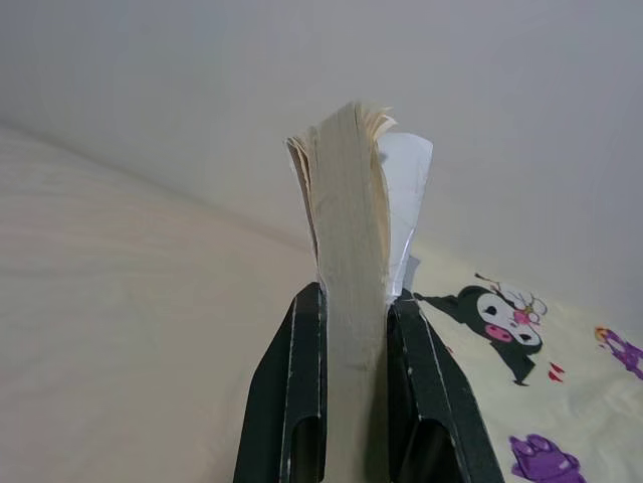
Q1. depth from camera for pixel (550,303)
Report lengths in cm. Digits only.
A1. 78.8

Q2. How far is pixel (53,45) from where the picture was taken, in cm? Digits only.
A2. 88.5

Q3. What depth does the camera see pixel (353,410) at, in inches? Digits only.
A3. 3.5

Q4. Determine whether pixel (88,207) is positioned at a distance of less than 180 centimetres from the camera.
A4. yes

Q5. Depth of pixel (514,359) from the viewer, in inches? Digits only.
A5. 24.2

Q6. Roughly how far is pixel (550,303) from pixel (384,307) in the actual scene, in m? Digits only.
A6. 0.820

